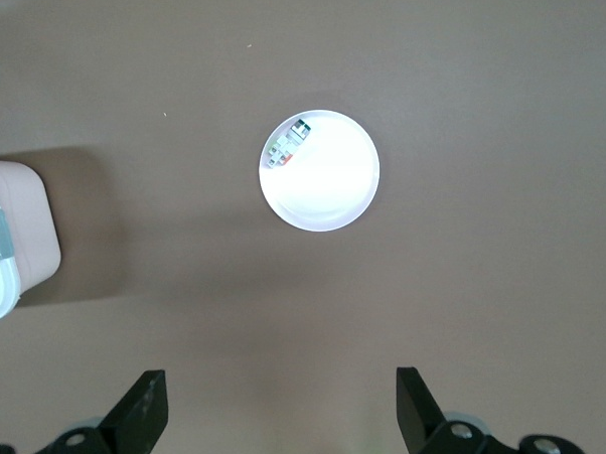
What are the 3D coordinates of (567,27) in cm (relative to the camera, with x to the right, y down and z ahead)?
(38.2, -28.8, 56.0)

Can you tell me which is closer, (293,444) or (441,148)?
(441,148)

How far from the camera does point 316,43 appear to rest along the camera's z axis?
58.1cm

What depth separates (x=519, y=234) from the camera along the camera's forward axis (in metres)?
0.616

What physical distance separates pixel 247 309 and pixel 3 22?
0.580 meters

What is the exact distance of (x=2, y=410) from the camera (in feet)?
2.363

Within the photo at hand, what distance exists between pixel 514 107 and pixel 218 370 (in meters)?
0.648

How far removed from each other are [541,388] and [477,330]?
0.522ft

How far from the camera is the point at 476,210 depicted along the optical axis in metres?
0.613

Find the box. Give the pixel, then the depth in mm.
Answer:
(8, 243), 506 mm

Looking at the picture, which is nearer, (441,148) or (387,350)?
(441,148)

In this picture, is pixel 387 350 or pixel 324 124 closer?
pixel 324 124

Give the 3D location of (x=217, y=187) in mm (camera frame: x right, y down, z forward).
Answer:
(-136, -63, 627)

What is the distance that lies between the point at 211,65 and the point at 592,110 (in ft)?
1.892

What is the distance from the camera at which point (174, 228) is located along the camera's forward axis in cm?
64.2

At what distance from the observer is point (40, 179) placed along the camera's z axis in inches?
24.76

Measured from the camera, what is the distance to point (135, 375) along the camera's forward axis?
27.34 inches

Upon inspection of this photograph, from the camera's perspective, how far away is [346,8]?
570 mm
